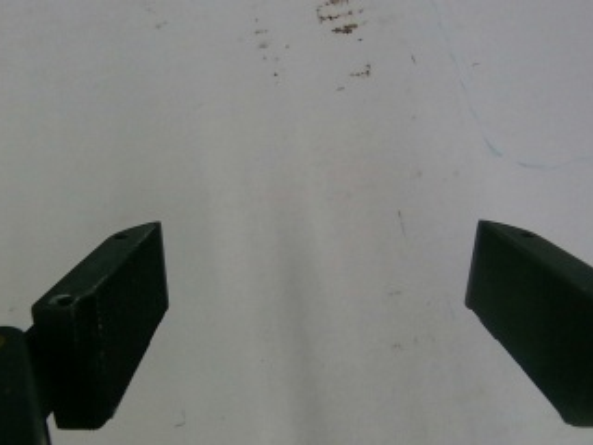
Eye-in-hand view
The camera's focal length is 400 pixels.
Question: i need the depth for the spot at <89, 56>
1. 5 inches
2. 10 inches
Answer: 2. 10 inches

Question: Checking: how far is the spot at <269, 123> from my camera right now?
1. 3 inches
2. 9 inches
3. 5 inches
4. 2 inches
Answer: 2. 9 inches

Question: Distance of the spot at <195, 256> from the lens?
1. 6 inches
2. 9 inches
Answer: 2. 9 inches

Question: Roughly how much farther back than the spot at <21, 347> is the spot at <530, 121>?
1. 7 inches
2. 12 inches
Answer: 1. 7 inches

Question: How far from the camera would you say the spot at <567, 227> is?
1. 9 inches
2. 6 inches
Answer: 1. 9 inches

Question: what is distance of the spot at <215, 390> to the camera
1. 13 inches
2. 8 inches
3. 5 inches
4. 3 inches
Answer: 2. 8 inches

Question: What's the 3D distance the spot at <195, 256> to the spot at <89, 56>?
1. 6 inches
2. 10 inches
Answer: 1. 6 inches

